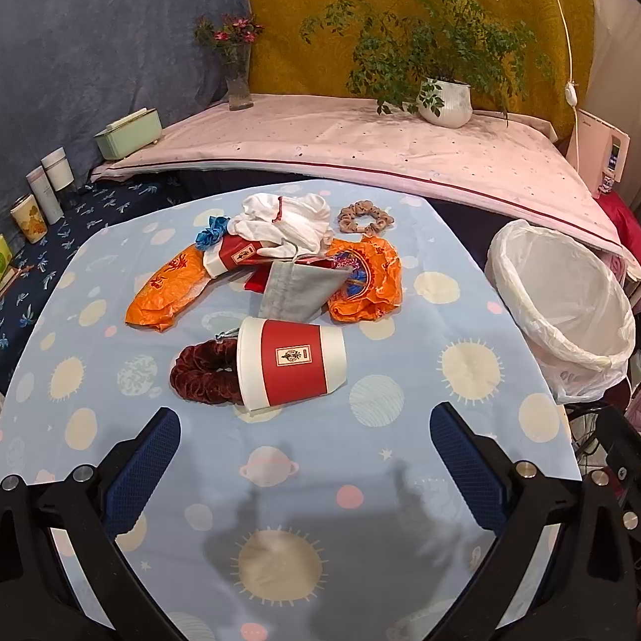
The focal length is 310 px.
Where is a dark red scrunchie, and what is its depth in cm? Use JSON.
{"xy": [201, 374], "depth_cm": 25.9}
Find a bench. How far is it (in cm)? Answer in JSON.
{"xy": [401, 457], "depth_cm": 21.2}
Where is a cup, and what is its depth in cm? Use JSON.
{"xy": [290, 364], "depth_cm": 24.0}
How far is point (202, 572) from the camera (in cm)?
16.1
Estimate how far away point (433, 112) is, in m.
0.628
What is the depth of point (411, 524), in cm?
17.6
